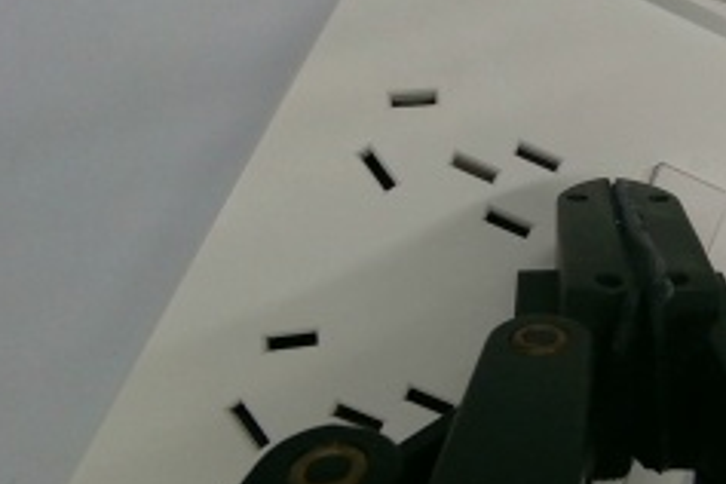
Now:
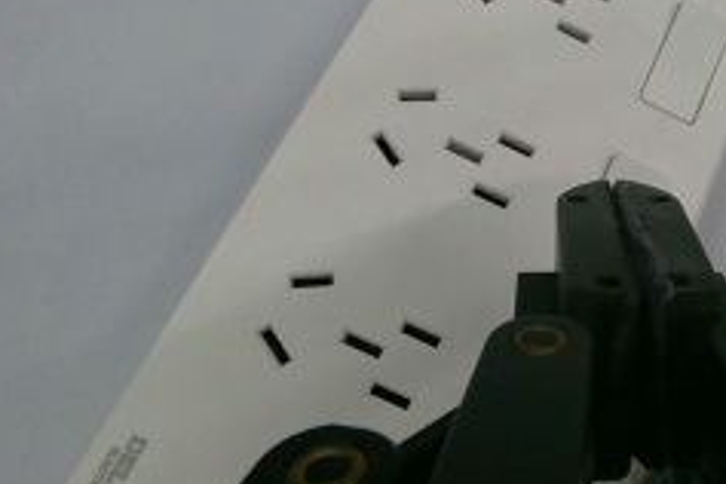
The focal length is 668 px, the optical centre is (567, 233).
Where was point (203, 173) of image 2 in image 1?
[36, 409]
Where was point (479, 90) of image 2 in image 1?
[380, 318]
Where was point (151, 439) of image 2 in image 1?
out of view
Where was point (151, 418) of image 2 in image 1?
out of view
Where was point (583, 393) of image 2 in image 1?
on the gripper
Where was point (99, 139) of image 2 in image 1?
out of view
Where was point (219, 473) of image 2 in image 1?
out of view
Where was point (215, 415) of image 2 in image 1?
out of view
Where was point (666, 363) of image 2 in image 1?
on the gripper
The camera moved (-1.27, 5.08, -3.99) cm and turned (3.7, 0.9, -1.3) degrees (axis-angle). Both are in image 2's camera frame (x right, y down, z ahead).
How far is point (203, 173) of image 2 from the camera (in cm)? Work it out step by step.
Same point in image 1: (36, 409)
Lens distortion: small
Corrected for the turn = (36, 409) rotated by (-3.7, -0.9, 1.3) degrees = (4, 446)
Shift in y = 446 - 173 = 273 px
Pixels from centre = 446 - 233 = 213 px
Depth = (focal length · move down - pixels from centre · move ahead) / shift = (668 · 5.08 - 213 · (-3.99)) / 273 = (3393.44 - (-849.87)) / 273 = 4243.31 / 273 = 15.5 cm
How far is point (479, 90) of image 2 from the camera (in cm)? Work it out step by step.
Same point in image 1: (380, 318)
Lens distortion: small
Corrected for the turn = (380, 318) rotated by (-3.7, -0.9, 1.3) degrees = (364, 358)
Shift in y = 358 - 90 = 268 px
Pixels from centre = 358 - 233 = 125 px
Depth = (focal length · move down - pixels from centre · move ahead) / shift = (668 · 5.08 - 125 · (-3.99)) / 268 = (3393.44 - (-498.75)) / 268 = 3892.19 / 268 = 14.5 cm
